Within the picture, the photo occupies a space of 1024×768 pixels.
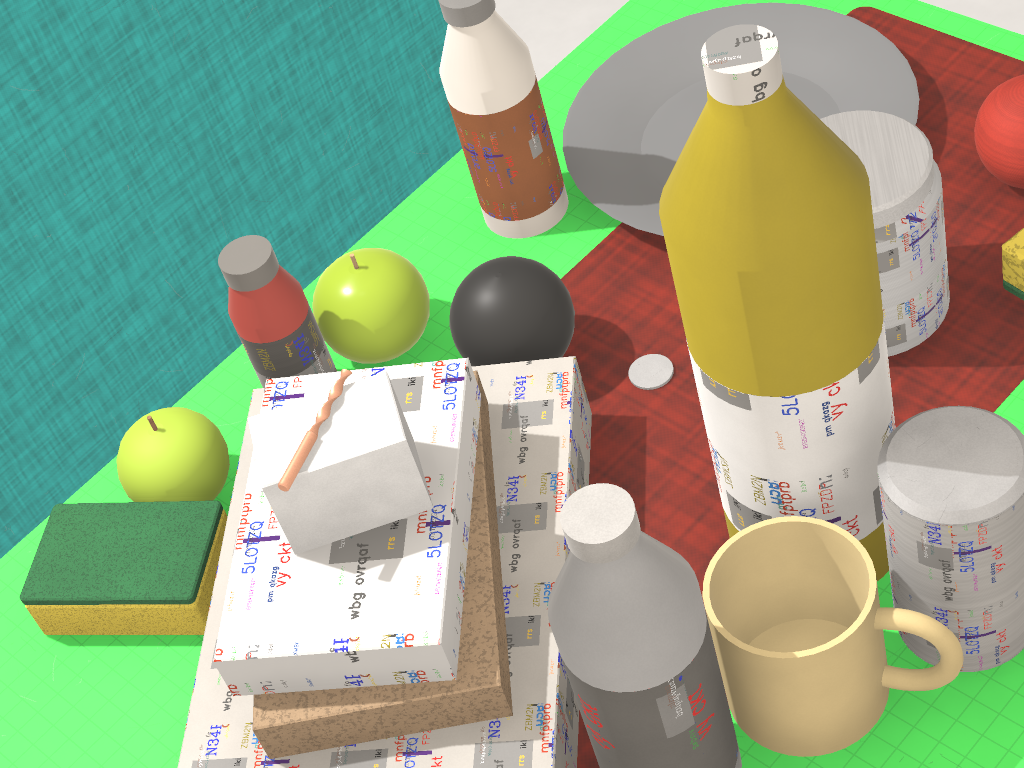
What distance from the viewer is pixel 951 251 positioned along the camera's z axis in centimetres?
107.4

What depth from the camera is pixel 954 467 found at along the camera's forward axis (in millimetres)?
822

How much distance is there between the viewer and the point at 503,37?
1.069m

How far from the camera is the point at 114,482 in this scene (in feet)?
3.593

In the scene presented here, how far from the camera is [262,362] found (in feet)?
3.469

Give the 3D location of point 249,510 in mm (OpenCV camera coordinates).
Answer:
(-126, 61, 914)

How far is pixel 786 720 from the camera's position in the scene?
86.1 centimetres

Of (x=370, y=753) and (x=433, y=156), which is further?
(x=433, y=156)

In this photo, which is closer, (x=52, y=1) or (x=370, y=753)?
(x=370, y=753)

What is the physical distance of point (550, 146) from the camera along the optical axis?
112.9 cm

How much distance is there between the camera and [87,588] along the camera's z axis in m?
0.999

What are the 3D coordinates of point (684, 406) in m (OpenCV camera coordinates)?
(0.094, 0.012, 1.040)

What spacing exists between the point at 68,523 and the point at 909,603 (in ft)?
1.483

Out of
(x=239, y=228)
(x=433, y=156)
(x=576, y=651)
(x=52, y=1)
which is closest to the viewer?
(x=576, y=651)

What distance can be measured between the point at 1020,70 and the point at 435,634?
0.558 m

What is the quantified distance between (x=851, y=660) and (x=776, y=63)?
0.268m

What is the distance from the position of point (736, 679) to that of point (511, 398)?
0.217 metres
